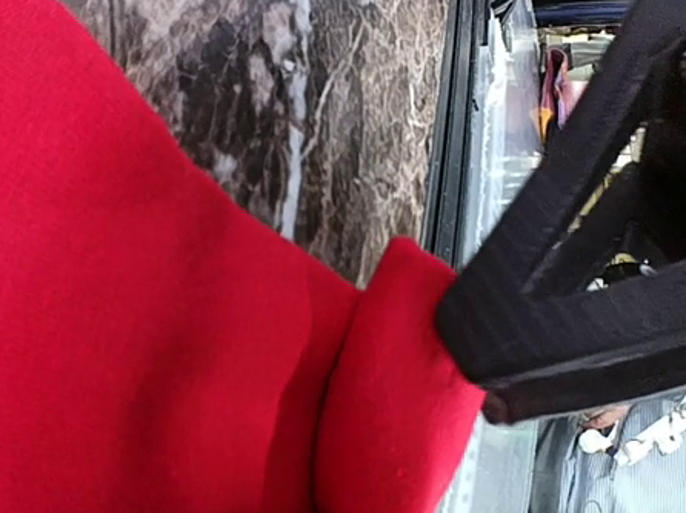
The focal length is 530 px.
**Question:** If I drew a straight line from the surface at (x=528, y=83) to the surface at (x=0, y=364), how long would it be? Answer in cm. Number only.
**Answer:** 56.6

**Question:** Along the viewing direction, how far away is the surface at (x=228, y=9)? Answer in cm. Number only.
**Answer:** 8.4

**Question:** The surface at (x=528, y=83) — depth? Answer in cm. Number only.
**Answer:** 52.2

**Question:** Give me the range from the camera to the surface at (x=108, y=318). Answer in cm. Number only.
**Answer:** 5.7

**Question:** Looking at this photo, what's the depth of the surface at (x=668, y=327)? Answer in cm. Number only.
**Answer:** 6.5

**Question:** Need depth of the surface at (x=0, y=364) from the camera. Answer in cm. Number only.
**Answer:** 4.4

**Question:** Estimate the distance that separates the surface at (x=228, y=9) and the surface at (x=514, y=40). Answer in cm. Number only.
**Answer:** 39.9

